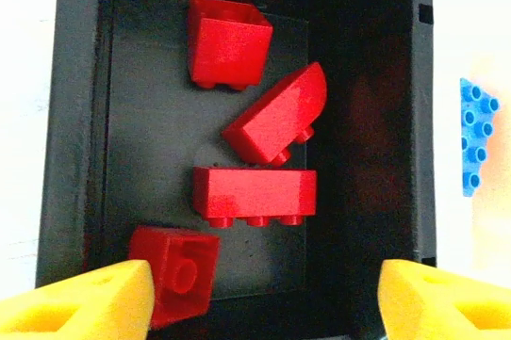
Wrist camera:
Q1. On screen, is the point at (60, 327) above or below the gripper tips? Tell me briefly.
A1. In the shot, the point at (60, 327) is below the gripper tips.

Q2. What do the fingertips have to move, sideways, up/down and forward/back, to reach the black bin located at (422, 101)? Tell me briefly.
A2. 5.5 cm to the right, 2.8 cm up and 5.3 cm forward to get there.

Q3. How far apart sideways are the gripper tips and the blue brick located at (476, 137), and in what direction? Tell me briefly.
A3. I'd say 12.3 cm to the right.

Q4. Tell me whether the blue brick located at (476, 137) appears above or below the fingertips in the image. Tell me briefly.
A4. In the image, the blue brick located at (476, 137) is above the fingertips.

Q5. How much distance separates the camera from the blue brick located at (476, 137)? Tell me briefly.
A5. Approximately 21.2 cm.

